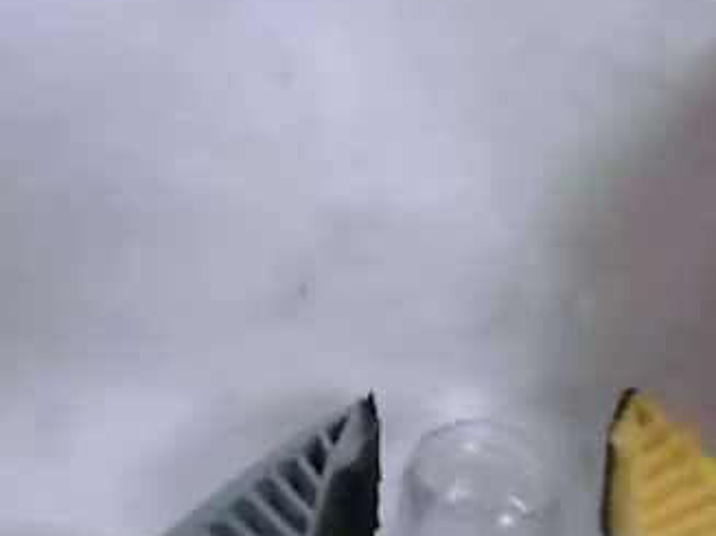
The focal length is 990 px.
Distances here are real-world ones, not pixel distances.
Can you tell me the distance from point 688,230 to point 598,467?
3.7cm

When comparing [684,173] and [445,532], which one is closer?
[684,173]

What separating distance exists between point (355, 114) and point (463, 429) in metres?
0.05

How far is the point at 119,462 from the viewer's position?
0.451ft

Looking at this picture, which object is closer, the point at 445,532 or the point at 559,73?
the point at 559,73

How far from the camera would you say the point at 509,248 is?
11.9 centimetres

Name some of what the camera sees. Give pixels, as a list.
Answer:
- clear uncapped plastic bottle (474, 513)

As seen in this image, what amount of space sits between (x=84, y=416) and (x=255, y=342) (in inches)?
1.02

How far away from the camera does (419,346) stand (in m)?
0.13

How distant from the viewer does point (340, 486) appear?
112mm

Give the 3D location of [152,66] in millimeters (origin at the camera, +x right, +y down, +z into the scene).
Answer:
(-23, -22, 113)

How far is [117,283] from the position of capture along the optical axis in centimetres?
12.5

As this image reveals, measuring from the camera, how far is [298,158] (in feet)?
0.38

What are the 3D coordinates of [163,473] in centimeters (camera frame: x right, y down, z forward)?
(-2.6, 2.8, 13.8)

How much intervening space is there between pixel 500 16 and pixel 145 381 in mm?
65

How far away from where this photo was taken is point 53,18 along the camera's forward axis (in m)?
0.11

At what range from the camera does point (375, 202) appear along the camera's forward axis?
0.12 m
